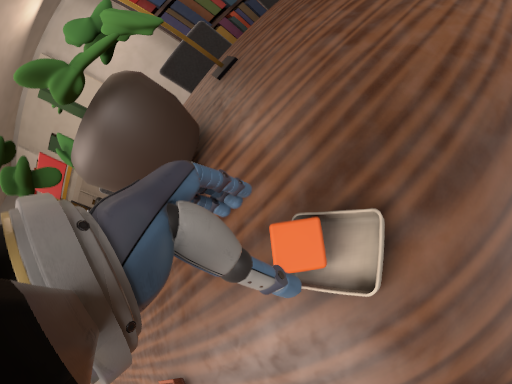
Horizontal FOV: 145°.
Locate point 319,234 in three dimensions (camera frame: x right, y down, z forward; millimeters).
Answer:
(59, 40, 180)

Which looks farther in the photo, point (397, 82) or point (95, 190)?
point (95, 190)

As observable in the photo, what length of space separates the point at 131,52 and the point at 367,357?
3.506 metres

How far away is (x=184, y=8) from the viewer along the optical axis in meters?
1.622

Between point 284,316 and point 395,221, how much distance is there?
0.534 feet

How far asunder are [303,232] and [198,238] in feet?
0.419

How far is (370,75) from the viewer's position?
230 millimetres

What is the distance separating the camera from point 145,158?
0.369 m

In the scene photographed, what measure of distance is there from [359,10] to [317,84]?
0.261 m

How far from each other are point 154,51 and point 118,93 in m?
2.952

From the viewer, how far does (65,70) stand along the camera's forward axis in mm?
170

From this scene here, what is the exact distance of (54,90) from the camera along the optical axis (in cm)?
16.9

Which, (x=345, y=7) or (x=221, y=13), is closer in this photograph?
(x=345, y=7)

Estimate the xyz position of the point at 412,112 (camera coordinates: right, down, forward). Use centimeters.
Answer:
(18.5, -9.4, 17.6)

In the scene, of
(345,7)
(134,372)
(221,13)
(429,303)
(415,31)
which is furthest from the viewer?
(221,13)

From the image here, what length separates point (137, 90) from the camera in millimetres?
329

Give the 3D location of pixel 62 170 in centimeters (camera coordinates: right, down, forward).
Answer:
(-74.4, -8.3, 52.4)

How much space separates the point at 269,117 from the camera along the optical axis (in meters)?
0.353

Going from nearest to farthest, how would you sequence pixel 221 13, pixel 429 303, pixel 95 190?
pixel 429 303
pixel 221 13
pixel 95 190

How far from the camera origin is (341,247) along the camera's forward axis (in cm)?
19.3

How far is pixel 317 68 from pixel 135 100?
0.354 metres

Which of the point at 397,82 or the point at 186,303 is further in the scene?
the point at 186,303

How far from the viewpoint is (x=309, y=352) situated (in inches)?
6.65
